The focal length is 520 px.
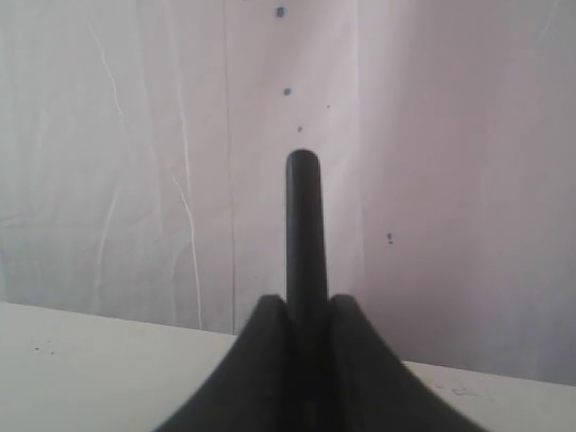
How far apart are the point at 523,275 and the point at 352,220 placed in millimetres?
178

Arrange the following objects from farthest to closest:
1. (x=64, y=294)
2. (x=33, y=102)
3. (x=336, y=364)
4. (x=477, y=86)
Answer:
(x=64, y=294) > (x=33, y=102) > (x=477, y=86) > (x=336, y=364)

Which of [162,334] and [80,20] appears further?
[80,20]

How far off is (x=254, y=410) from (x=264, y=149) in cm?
53.3

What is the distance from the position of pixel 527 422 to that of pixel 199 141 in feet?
1.435

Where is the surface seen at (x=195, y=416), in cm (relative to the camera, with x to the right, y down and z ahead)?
(-1.3, 2.8, 7.5)

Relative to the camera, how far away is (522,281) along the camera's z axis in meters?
0.525

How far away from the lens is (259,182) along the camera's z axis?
61.0 cm

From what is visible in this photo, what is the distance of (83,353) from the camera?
52.0cm

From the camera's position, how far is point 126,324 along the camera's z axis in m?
0.581

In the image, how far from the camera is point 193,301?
0.684m

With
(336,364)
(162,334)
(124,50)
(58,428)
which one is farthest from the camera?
(124,50)

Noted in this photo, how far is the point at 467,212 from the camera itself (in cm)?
52.4

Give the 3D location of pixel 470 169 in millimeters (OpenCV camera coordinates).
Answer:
(180, -46, 513)

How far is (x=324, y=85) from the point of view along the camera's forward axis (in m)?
0.552

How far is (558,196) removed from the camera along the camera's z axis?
494mm

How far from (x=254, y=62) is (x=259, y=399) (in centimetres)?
53.8

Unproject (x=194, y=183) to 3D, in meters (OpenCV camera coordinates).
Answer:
(-0.114, -0.040, 0.641)

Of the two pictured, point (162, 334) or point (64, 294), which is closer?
point (162, 334)

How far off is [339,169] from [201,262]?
0.224 m

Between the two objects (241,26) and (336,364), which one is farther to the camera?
(241,26)

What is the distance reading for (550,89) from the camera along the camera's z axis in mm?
473

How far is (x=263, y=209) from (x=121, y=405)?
262 mm
